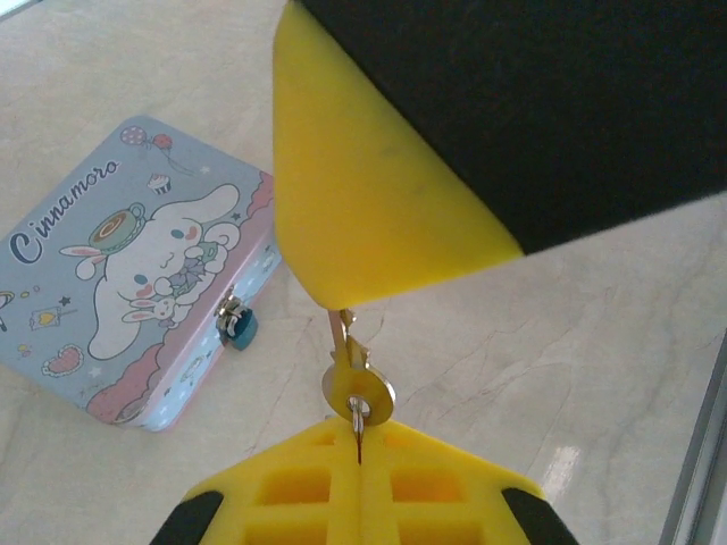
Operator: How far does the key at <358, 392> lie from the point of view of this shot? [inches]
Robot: 3.3 in
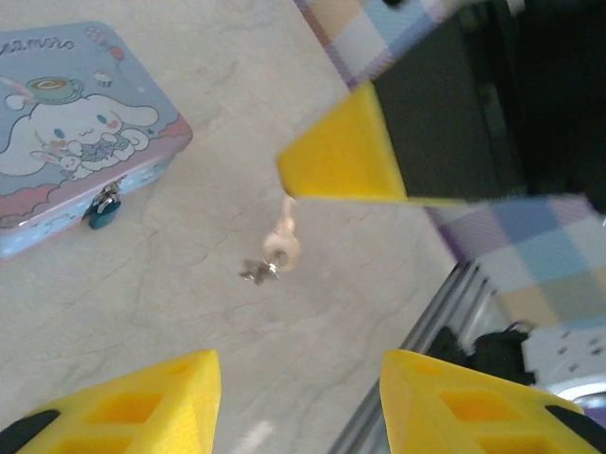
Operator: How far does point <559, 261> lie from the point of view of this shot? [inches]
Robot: 26.3 in
